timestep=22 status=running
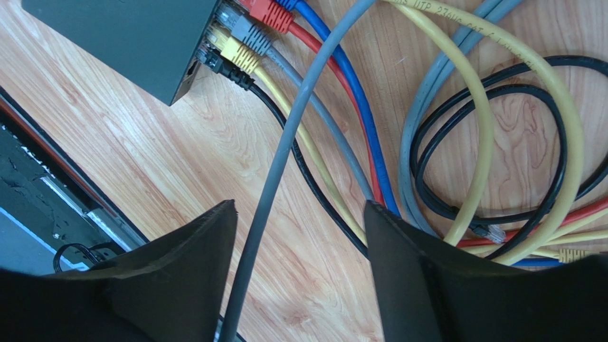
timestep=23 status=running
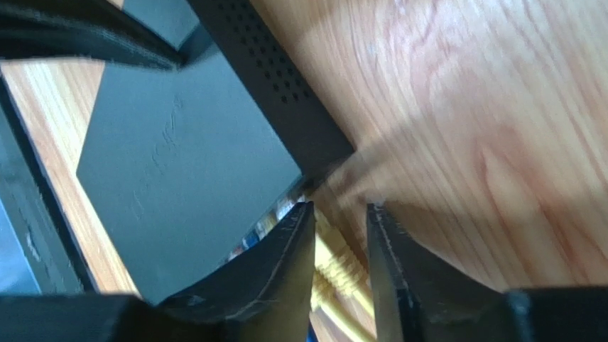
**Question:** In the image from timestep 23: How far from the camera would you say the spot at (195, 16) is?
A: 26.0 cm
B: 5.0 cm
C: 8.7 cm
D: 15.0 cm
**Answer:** D: 15.0 cm

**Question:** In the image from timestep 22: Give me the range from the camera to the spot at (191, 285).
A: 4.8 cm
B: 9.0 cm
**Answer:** B: 9.0 cm

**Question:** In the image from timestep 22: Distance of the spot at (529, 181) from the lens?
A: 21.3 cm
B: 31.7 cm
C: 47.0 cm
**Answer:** A: 21.3 cm

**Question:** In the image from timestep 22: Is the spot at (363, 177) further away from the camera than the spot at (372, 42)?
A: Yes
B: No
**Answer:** A: Yes

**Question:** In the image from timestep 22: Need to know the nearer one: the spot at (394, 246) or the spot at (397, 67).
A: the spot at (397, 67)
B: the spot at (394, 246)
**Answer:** B: the spot at (394, 246)

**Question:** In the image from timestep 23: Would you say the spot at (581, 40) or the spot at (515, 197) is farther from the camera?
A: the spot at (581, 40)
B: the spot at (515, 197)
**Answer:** B: the spot at (515, 197)

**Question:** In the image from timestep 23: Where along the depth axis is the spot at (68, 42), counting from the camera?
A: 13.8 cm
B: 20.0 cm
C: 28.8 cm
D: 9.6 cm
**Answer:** A: 13.8 cm

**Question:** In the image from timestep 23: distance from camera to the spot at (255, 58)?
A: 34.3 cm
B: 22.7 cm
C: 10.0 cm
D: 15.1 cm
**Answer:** D: 15.1 cm

